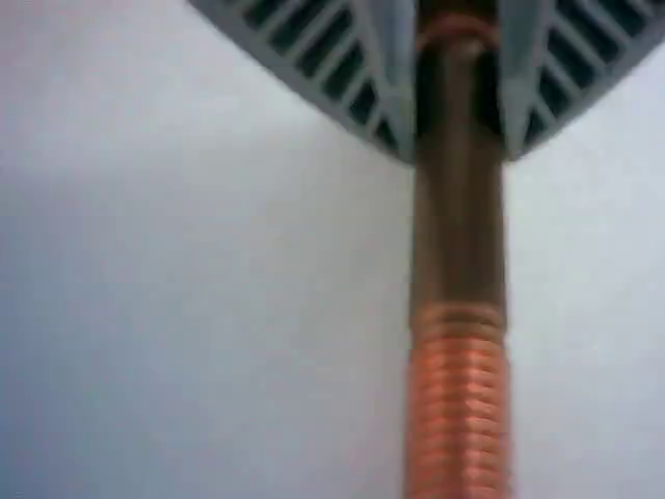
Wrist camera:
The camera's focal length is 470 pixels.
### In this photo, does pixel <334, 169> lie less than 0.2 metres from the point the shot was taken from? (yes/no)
Yes.

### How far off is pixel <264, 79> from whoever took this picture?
Pixel <264, 79> sits about 0.130 metres away.

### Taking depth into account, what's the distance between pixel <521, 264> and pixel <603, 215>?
About 0.024 metres apart.

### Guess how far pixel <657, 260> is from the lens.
I'd say 0.121 metres.

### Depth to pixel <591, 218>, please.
The camera is 0.121 metres from pixel <591, 218>.

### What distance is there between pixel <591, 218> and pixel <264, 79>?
My estimate is 0.094 metres.

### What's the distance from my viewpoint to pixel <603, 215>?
Around 0.120 metres.

